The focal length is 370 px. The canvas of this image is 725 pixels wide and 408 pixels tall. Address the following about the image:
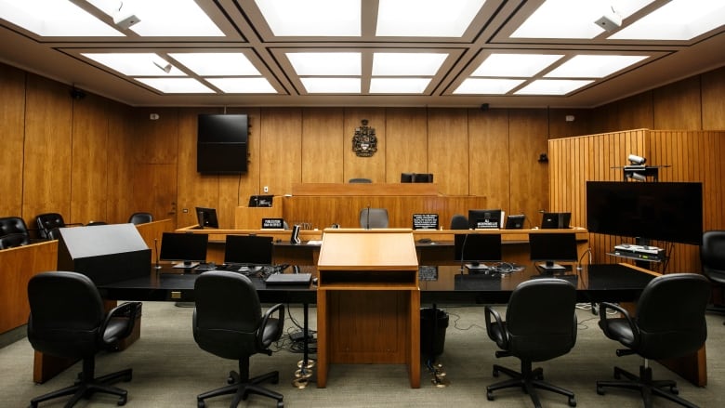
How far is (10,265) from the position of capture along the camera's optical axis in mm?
3742

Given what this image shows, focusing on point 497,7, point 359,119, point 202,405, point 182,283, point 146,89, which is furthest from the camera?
point 359,119

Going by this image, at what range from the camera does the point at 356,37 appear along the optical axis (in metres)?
4.41

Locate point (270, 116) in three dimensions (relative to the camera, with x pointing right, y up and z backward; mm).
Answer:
(-2159, 2060, -8633)

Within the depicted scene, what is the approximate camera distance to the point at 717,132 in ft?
17.5

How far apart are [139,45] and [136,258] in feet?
9.59

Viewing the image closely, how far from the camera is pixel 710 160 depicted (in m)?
5.33

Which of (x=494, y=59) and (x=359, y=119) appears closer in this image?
(x=494, y=59)

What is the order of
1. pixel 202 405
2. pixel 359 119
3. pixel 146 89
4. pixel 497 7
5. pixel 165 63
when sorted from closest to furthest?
pixel 202 405
pixel 497 7
pixel 165 63
pixel 146 89
pixel 359 119

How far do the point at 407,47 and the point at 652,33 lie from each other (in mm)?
2985

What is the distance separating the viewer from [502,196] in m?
8.70

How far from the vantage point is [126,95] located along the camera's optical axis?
7684mm

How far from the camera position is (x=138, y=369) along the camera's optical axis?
324 centimetres

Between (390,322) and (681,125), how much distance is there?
655 cm

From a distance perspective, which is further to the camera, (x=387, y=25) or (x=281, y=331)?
(x=387, y=25)

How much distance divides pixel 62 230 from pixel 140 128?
654cm

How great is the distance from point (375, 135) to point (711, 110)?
595 cm

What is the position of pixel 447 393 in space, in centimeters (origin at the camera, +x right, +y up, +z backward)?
(66, -147, -285)

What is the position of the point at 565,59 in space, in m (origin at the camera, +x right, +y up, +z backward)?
(2.90, 2.06, -5.23)

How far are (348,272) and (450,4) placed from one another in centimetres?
313

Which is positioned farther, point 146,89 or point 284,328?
point 146,89

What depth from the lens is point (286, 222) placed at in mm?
6039

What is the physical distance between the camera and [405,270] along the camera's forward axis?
2928 mm
